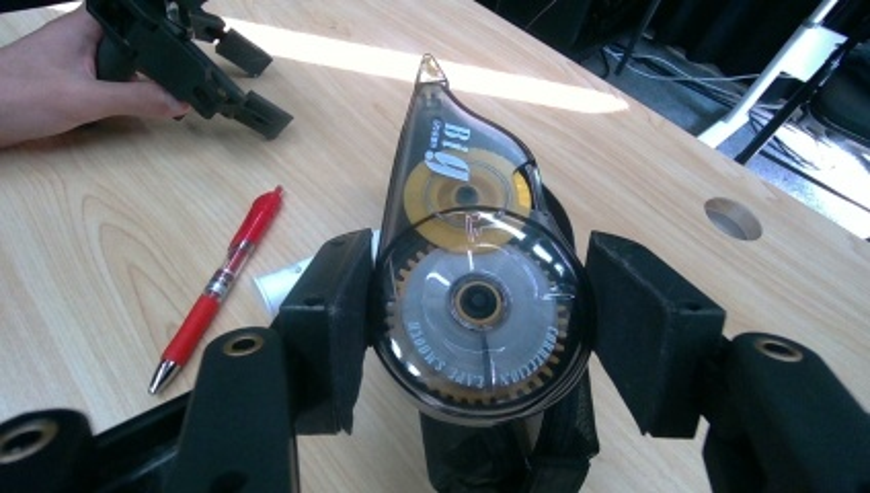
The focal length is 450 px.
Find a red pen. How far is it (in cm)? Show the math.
Position in the image: (218, 284)
Edge pixels: (154, 393), (278, 187)
Apparent span = √((278 − 154)² + (393 − 187)²) = 240 px
Real span ≈ 14.4 cm
Depth = focal length × real span / apparent span = 450 × 14.4 / 240 = 27.0 cm
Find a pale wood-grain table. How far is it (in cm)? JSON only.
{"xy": [93, 237], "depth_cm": 26.7}
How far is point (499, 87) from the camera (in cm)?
44.7
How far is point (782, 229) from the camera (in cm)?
38.5
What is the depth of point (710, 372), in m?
0.07
